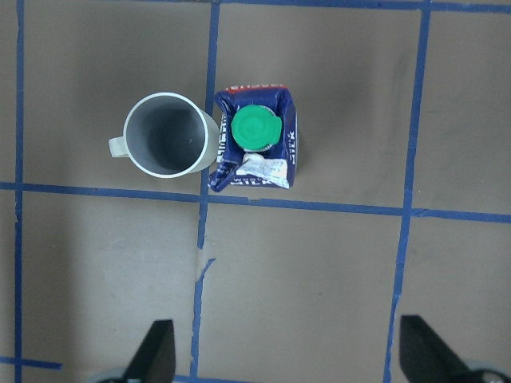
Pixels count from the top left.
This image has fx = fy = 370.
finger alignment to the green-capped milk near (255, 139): 1 inch left; 3 inches up.
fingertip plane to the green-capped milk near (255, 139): 4 inches.
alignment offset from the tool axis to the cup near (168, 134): 5 inches left; 4 inches up.
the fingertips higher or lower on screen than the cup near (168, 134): Lower.
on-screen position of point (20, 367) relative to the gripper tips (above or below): Below.
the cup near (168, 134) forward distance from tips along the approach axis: 12 inches.
